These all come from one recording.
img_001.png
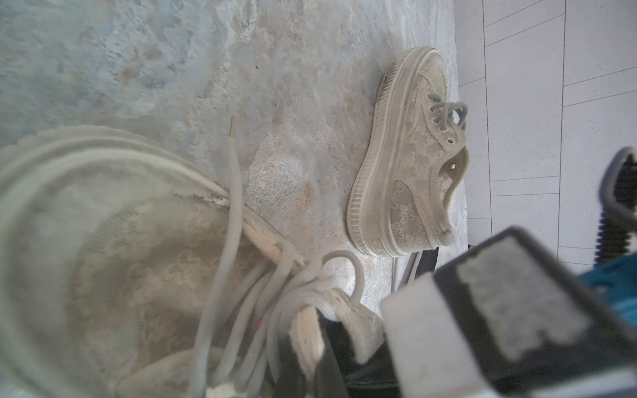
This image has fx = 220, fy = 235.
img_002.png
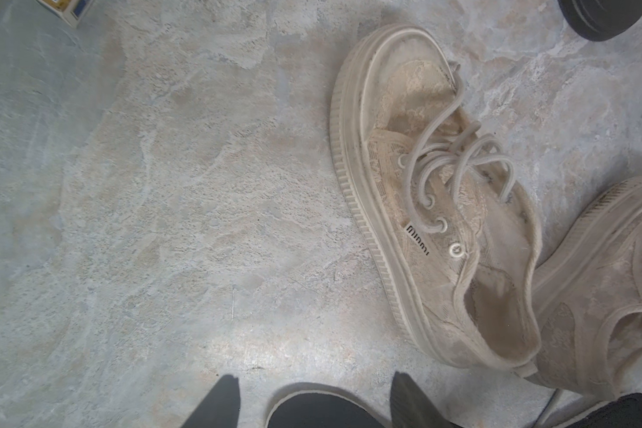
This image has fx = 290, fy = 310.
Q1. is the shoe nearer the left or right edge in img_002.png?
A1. right

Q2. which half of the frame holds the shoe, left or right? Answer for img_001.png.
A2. right

